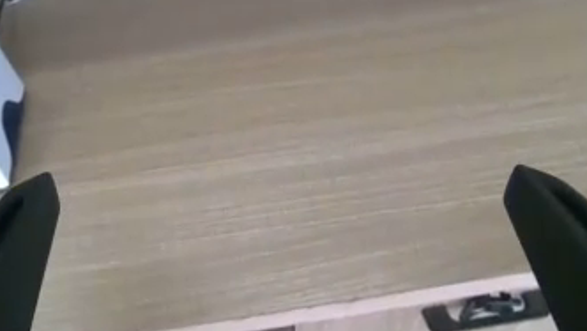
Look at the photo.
Depth of the surface at (52, 123) from the viewer? Use centimetres. Number only.
46.9
Depth of the surface at (465, 57) from the viewer? Use centimetres. Number only.
53.0
Depth of the surface at (103, 66) from the viewer? Use centimetres. Number only.
50.6
Depth of the surface at (96, 206) from the viewer? Use centimetres. Number only.
42.6
